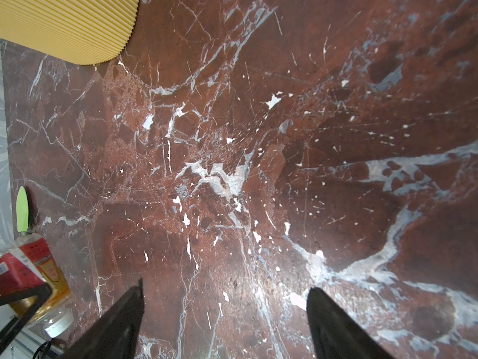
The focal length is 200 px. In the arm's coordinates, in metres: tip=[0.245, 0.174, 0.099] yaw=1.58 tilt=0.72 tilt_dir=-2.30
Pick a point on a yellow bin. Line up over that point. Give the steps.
Yellow bin: pixel (81, 31)
Going straight down, the gripper lands at: (278, 244)
Gap right in the picture: about -0.210 m
Gap up in the picture: about 0.209 m
Picture right, in the arm's axes = (cos(yaw), sin(yaw)) = (cos(1.58), sin(1.58)) = (-0.009, 1.000)
Picture up, in the arm's axes = (-sin(yaw), cos(yaw)) = (-1.000, -0.009)
Move = gap right * picture right + gap up * picture up = -0.210 * (-0.009, 1.000) + 0.209 * (-1.000, -0.009) = (-0.207, -0.212) m
Target = tip + move = (0.245, 0.174) + (-0.207, -0.212) = (0.038, -0.038) m
Distance to move = sqrt((-0.207)^2 + (-0.212)^2) = 0.296 m
Lined up before moving (within 0.02 m)? 0.296 >= 0.02, so no
